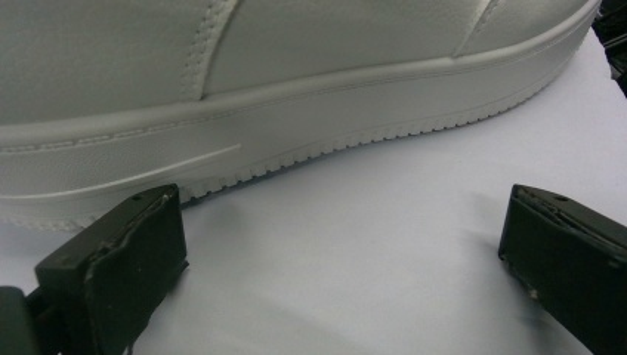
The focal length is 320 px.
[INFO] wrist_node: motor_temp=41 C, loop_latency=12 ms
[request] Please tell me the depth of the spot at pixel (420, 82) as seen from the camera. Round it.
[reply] about 4 in
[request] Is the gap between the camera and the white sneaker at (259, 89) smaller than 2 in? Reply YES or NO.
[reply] NO
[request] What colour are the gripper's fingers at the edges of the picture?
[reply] The gripper's fingers are black.
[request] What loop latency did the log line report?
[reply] The log line reported a loop latency of 12 ms.
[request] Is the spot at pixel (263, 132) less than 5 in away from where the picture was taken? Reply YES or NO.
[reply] YES
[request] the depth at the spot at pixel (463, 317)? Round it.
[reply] about 3 in
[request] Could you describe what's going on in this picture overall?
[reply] A close-up view shows the side of what looks like a shoe stretching across the top of the picture, resting on a pale, smooth surface. Two gripper fingers reach in from the lower left and the right, with an empty patch of the surface between them.
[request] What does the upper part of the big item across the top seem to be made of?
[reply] It seems to be made of leather or a leather-like material, with visible stitching.
